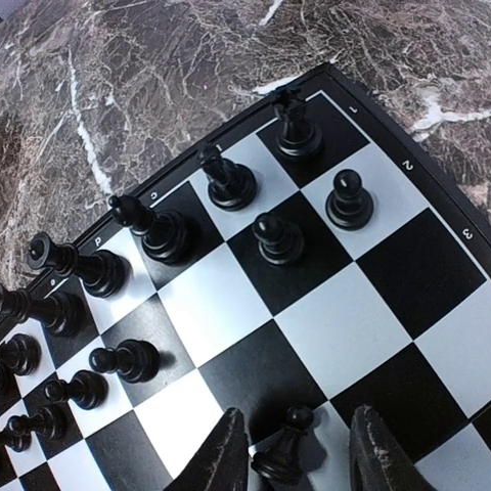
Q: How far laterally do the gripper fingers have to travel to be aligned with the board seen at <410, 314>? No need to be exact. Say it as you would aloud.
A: right three centimetres
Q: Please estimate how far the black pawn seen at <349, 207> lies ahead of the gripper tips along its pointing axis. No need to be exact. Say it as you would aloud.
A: four centimetres
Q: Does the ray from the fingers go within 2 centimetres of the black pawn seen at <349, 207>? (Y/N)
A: N
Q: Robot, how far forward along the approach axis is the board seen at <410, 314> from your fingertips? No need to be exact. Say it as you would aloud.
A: two centimetres
